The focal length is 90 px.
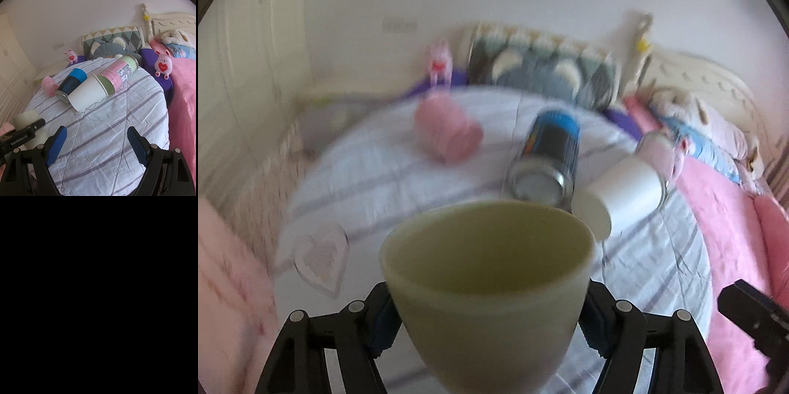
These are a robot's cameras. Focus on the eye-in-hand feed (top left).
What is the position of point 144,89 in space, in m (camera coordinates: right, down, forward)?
(0.130, -0.026, 0.238)

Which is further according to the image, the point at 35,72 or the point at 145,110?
the point at 35,72

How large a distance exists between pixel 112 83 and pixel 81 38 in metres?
1.058

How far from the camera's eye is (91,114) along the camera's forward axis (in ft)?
0.772

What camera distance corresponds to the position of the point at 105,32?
34.09 inches

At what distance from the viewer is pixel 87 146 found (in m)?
0.177

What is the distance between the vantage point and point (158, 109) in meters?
0.187

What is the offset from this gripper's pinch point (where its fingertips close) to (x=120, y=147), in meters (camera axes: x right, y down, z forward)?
(0.044, 0.050, 0.030)

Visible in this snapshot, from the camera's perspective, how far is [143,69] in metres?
0.309

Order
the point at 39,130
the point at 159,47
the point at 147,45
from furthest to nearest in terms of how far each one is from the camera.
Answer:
the point at 147,45 → the point at 159,47 → the point at 39,130

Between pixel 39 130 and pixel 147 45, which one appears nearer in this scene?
pixel 39 130

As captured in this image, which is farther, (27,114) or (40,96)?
(40,96)

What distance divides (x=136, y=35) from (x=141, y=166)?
105.8 centimetres

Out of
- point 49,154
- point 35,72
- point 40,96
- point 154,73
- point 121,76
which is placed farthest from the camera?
point 35,72

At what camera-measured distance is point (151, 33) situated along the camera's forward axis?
75.6 centimetres

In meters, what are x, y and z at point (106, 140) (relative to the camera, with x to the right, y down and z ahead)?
(0.018, 0.086, 0.175)

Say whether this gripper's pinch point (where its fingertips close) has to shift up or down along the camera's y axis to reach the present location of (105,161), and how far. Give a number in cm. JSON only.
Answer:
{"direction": "down", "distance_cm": 7.5}

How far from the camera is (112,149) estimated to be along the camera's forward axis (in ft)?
0.521

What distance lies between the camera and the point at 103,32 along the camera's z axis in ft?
2.878

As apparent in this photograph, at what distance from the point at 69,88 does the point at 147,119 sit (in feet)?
0.733

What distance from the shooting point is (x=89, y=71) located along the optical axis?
39.1 centimetres

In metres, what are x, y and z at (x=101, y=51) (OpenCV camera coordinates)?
(0.036, -0.459, 0.841)

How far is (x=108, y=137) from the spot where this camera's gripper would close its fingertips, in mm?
68

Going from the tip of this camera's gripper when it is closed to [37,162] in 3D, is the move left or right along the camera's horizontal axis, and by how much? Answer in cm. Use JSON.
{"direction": "left", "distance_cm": 4.8}

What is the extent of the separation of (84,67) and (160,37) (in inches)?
41.01

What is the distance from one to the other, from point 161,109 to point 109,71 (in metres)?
0.160

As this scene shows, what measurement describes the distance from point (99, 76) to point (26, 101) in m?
2.065
